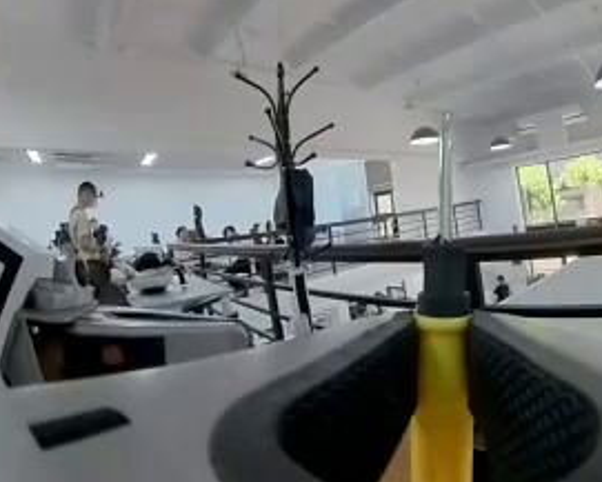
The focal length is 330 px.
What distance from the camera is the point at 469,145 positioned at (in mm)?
5678

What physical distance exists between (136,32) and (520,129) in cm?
650.3

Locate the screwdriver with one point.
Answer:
[438, 454]

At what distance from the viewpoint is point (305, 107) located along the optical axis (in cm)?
547.5

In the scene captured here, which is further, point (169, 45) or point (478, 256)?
point (169, 45)

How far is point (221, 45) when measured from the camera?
4502 millimetres

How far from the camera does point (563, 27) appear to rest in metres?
3.104

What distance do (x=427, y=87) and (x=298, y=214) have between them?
5.476 meters

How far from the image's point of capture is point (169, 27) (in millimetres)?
4215

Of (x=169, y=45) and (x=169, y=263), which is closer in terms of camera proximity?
(x=169, y=263)

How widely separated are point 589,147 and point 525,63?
1.921 m

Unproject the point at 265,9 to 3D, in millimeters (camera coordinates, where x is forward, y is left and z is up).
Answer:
(3866, 659, 2856)

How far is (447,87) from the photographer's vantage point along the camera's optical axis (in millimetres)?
5276

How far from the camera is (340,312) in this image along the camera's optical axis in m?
6.279

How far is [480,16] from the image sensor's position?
351.0 cm

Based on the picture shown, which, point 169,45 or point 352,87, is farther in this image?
point 352,87

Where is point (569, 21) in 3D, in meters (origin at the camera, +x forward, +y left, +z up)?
(2.919, -3.496, 2.990)

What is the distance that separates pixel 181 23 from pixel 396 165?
407.0 centimetres
